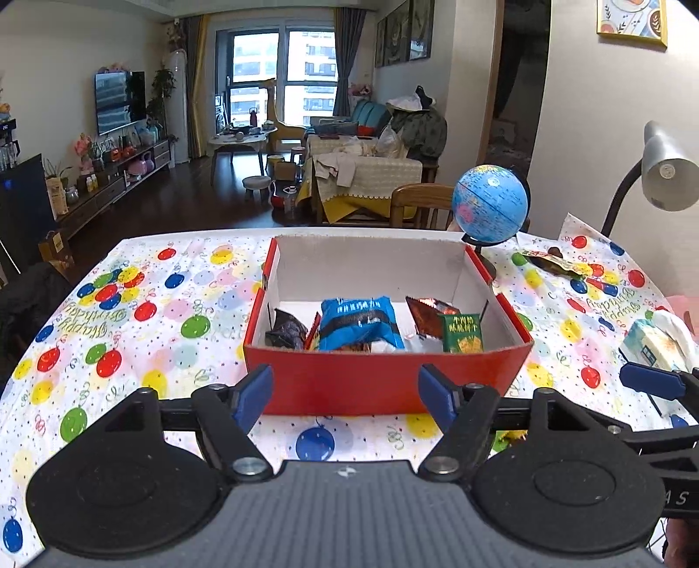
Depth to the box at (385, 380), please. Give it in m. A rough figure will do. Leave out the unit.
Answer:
0.3
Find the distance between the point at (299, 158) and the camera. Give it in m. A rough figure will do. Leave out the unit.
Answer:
3.5
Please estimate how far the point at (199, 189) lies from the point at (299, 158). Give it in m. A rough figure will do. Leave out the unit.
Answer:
1.2
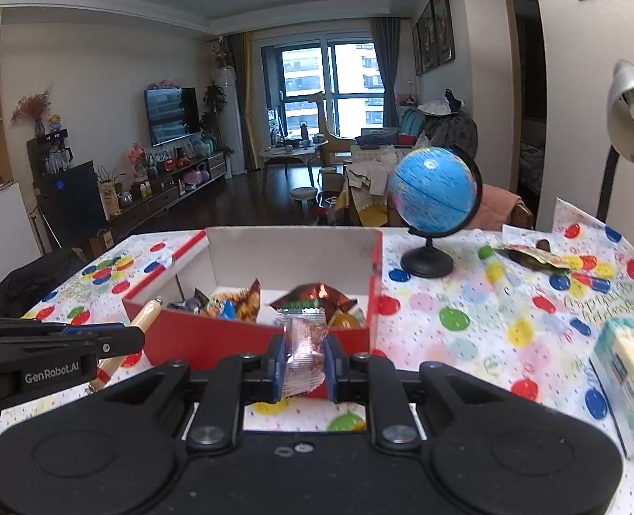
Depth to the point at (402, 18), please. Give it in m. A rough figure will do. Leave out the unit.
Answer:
3.6
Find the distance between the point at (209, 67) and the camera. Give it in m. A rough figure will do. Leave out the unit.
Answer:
4.2
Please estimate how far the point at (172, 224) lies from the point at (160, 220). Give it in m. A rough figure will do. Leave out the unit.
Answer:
0.2
